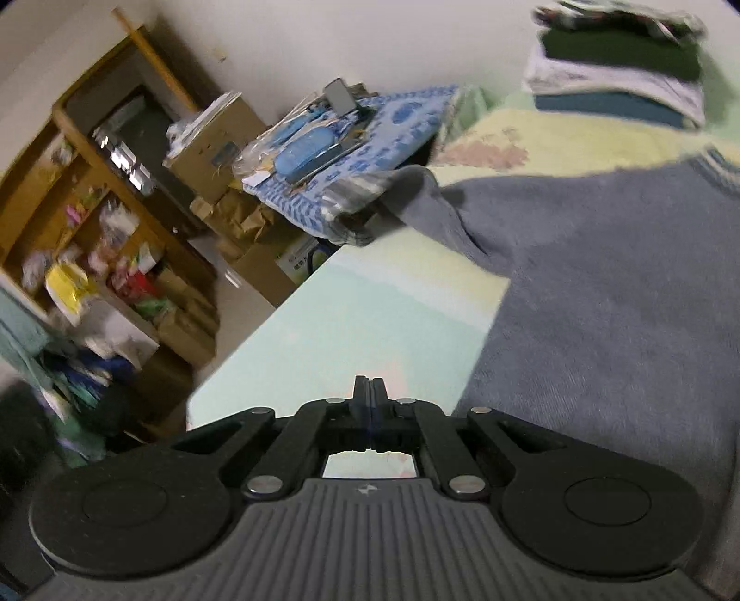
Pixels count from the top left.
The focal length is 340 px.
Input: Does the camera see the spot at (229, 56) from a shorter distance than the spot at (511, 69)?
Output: No
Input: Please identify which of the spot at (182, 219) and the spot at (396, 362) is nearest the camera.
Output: The spot at (396, 362)
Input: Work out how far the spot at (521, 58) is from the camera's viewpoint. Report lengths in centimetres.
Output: 51.1 centimetres
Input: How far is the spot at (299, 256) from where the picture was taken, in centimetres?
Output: 145.9 centimetres
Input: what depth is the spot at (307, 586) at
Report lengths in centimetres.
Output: 3.3 centimetres
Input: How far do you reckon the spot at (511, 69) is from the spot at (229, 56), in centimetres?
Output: 138.6 centimetres
